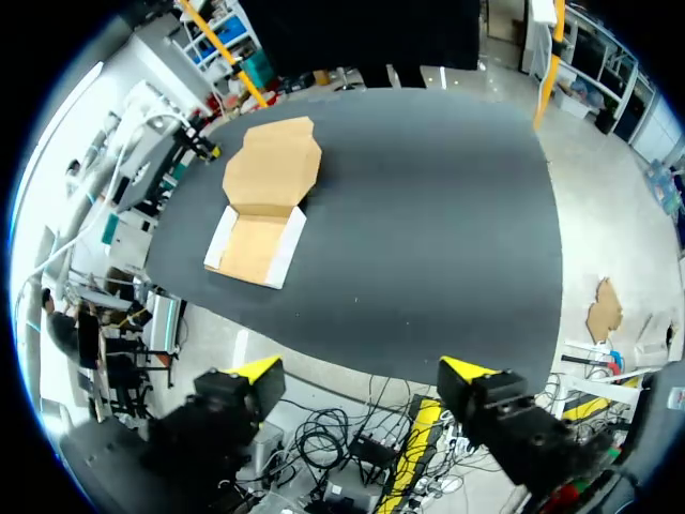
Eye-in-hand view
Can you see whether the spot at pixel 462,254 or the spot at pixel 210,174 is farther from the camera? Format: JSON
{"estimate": "spot at pixel 210,174"}

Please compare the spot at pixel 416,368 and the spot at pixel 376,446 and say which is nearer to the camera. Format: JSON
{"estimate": "spot at pixel 416,368"}

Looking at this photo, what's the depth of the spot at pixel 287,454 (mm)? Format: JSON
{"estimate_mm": 829}

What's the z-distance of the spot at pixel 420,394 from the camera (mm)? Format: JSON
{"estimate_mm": 906}

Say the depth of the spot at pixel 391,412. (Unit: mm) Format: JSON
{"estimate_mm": 866}

